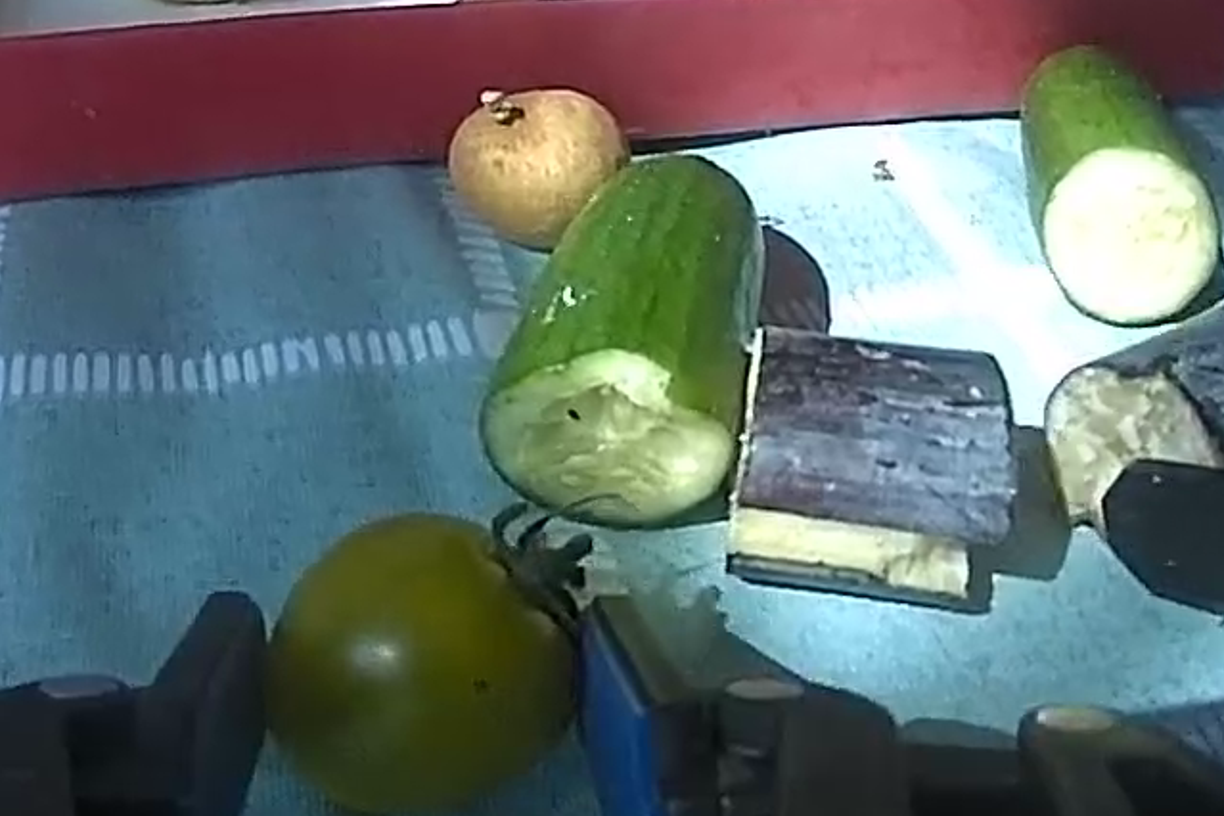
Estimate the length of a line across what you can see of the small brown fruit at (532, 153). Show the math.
True size: about 2.8 cm
Endpoints: (476, 218), (584, 94)
Size in the image = sqrt((584 - 476)^2 + (218 - 94)^2) = 164 px
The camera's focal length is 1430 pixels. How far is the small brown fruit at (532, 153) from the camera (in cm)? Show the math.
Depth = focal length * true size / size in the image = 1430 * 2.8 / 164 = 24.4 cm
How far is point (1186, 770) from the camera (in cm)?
8.4
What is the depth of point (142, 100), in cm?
25.0
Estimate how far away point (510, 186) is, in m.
0.24
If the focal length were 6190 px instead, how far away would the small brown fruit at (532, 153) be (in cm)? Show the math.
Depth = focal length * true size / size in the image = 6190 * 2.8 / 164 = 105.7 cm
